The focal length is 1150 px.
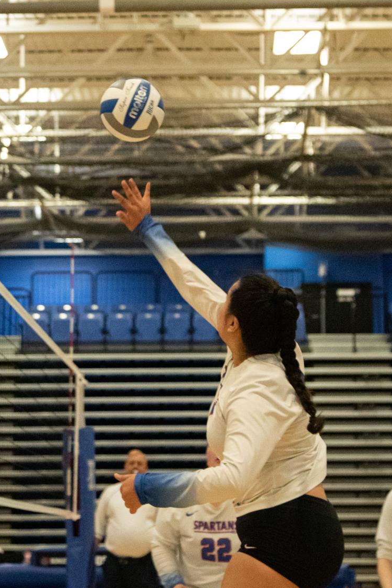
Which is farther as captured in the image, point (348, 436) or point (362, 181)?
point (348, 436)

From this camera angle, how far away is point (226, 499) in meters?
2.99

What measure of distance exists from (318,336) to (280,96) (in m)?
3.95

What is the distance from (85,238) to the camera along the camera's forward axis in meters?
12.9

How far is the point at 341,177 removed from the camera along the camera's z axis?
11763mm

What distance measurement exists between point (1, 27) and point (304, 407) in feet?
34.5

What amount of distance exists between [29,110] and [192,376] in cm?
665

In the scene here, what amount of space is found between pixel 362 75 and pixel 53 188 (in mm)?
4802

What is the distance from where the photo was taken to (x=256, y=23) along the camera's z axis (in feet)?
43.3

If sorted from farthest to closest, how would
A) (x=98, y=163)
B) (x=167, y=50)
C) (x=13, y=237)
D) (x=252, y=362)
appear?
(x=167, y=50), (x=13, y=237), (x=98, y=163), (x=252, y=362)

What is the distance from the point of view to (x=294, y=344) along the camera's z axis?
3444mm

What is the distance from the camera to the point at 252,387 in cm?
324

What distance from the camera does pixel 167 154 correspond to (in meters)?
11.6

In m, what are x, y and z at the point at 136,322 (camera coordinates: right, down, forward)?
(-0.99, 0.47, 19.03)

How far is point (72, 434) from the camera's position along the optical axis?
8.23 meters

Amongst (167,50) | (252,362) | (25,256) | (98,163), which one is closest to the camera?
(252,362)

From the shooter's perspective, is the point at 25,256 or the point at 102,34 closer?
the point at 102,34

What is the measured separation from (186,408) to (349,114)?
8524 mm

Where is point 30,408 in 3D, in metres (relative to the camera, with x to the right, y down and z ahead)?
(-2.24, 1.54, 15.71)

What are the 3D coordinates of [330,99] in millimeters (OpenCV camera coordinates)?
(1620, -2343, 13734)

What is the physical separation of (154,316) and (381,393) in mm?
3904

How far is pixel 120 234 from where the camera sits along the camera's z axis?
12.5 m
